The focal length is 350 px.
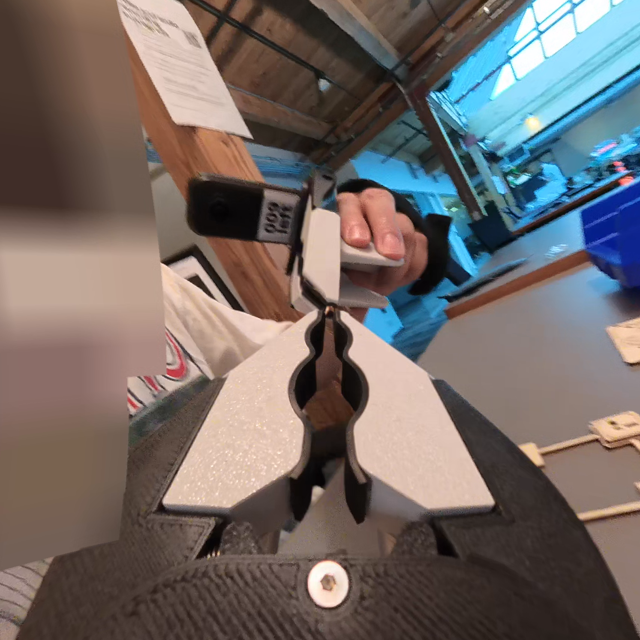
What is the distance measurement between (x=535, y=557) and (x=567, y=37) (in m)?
7.361

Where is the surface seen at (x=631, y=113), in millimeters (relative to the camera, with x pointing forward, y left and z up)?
(5053, -4466, 2897)

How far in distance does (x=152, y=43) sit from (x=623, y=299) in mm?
1191

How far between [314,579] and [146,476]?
3.9cm

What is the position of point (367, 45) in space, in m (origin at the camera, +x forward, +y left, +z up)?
(3.818, -0.512, 2.819)

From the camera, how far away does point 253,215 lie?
278 mm

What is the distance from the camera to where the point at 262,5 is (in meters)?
3.122

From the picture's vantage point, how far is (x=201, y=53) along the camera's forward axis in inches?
43.41

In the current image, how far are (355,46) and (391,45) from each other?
61.4cm

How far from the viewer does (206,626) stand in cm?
4.3

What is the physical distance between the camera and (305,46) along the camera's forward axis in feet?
12.404

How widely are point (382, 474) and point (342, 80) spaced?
211.22 inches

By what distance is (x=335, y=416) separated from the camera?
3.235 feet

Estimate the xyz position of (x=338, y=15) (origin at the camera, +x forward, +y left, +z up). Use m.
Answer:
(3.267, -0.180, 2.659)

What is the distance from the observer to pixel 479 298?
0.753 m

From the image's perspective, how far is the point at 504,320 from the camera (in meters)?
0.561

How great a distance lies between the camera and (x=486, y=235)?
315.7 centimetres
